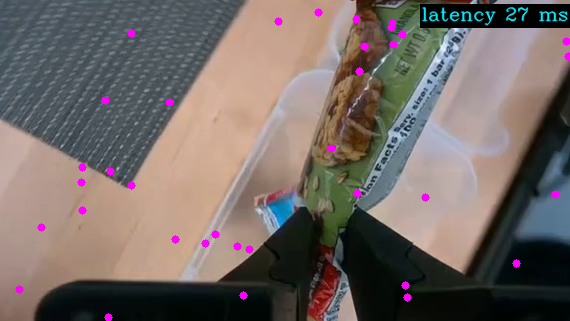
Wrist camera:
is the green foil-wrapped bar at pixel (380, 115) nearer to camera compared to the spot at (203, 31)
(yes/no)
Yes
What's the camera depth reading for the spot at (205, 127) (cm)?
It's roughly 25 centimetres from the lens.
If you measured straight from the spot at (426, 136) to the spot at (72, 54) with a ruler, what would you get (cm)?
30 centimetres
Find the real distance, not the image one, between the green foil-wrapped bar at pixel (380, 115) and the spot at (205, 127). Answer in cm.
I get 19 centimetres.
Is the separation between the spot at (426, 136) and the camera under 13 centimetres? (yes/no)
No
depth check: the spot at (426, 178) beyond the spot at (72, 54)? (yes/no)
Yes
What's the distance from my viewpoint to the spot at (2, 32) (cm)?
Around 22 centimetres.
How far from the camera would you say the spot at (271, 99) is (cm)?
It's 26 centimetres away.
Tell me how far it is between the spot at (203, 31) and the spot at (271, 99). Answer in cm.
It's about 8 centimetres.
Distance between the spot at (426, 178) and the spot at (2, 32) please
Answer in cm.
The distance is about 36 centimetres.
